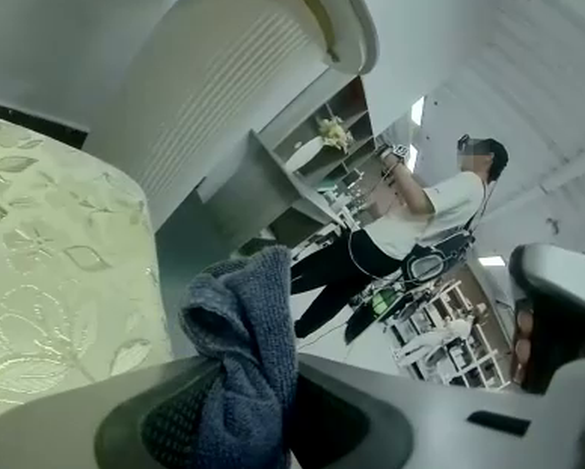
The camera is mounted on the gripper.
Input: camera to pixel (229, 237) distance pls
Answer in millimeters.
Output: 1117 mm
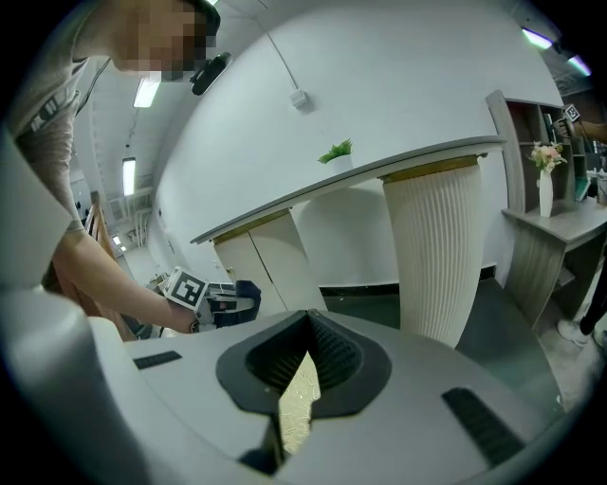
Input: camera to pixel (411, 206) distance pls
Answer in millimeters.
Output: 293 mm
